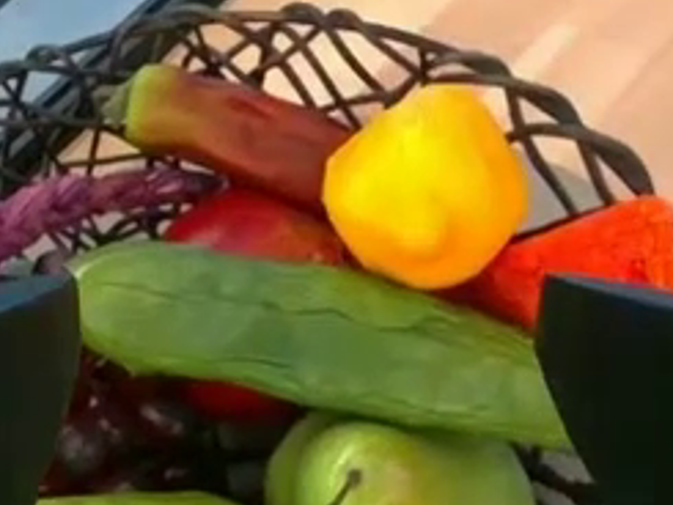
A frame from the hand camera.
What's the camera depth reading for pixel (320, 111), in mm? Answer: ~295 millimeters
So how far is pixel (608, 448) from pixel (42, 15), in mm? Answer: ~1706 millimeters
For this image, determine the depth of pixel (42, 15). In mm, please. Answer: ~1627 millimeters
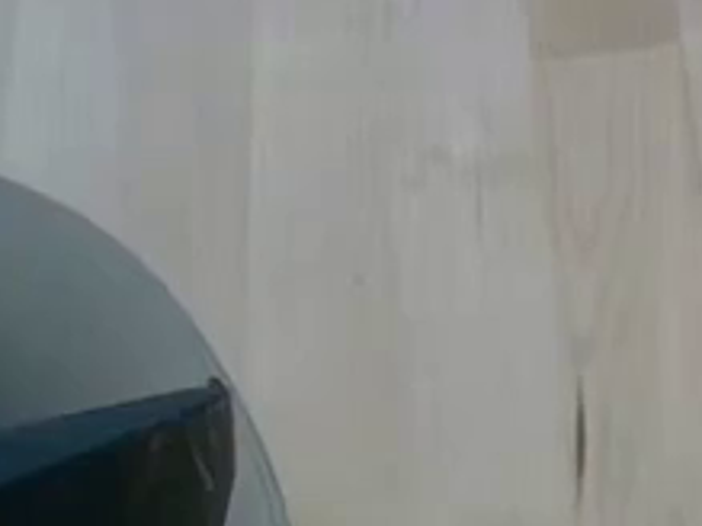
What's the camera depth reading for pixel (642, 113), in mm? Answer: ~314 millimeters
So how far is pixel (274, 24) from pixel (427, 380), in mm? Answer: ~140 millimeters
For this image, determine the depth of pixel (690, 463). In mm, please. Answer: ~273 millimeters
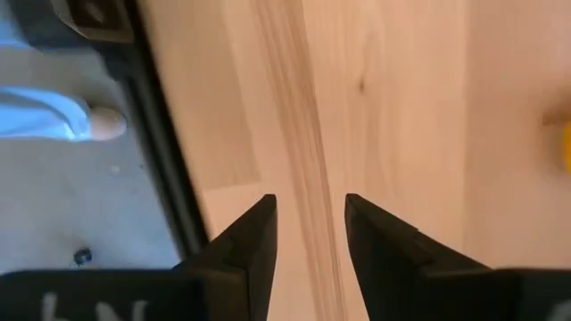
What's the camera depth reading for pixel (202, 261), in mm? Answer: ~59 millimeters
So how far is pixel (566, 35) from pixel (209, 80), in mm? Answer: ~207 millimeters
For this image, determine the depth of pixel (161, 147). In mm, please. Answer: ~189 millimeters
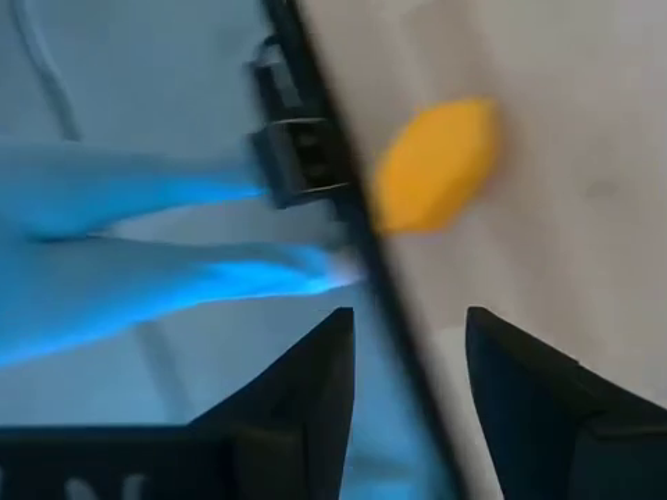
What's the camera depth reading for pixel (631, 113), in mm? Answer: ~190 millimeters
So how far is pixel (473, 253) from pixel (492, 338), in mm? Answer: ~173 millimeters
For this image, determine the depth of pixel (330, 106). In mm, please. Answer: ~280 millimeters
